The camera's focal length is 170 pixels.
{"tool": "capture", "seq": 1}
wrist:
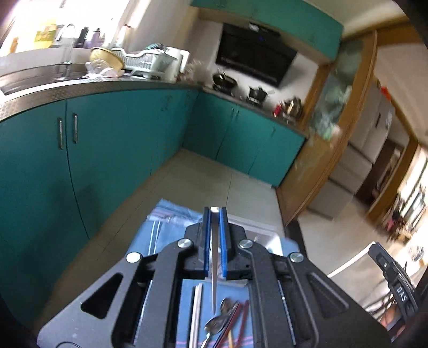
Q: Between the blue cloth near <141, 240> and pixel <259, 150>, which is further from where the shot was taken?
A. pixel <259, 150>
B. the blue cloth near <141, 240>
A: A
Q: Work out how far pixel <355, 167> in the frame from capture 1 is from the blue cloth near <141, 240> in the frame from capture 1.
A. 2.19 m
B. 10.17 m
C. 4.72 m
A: A
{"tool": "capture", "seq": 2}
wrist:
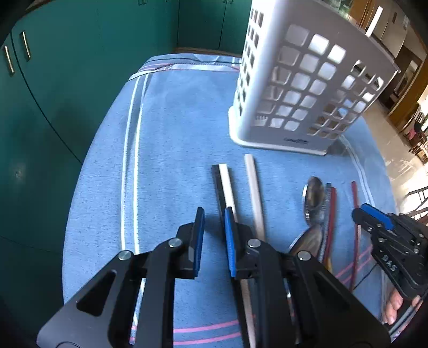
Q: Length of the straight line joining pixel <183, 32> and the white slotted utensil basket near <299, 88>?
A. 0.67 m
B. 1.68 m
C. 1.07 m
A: B
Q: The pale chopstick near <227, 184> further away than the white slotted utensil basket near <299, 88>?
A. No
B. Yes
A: B
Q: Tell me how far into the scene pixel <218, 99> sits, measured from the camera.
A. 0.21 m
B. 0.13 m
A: A
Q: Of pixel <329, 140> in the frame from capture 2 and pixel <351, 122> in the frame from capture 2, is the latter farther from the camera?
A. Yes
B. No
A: B
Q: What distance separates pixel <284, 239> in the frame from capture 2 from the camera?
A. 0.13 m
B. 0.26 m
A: A
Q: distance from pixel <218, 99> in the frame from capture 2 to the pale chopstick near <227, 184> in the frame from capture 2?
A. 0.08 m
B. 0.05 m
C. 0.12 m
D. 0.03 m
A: C
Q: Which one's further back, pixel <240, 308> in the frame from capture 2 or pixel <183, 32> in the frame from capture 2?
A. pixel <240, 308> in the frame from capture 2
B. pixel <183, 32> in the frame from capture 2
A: B
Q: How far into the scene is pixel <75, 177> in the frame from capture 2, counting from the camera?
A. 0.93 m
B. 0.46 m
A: B
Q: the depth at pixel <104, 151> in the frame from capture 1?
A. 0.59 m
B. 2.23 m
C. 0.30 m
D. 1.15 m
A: A
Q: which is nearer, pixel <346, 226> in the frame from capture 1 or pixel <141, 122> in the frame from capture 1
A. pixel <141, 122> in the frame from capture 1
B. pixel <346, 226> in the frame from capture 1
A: A
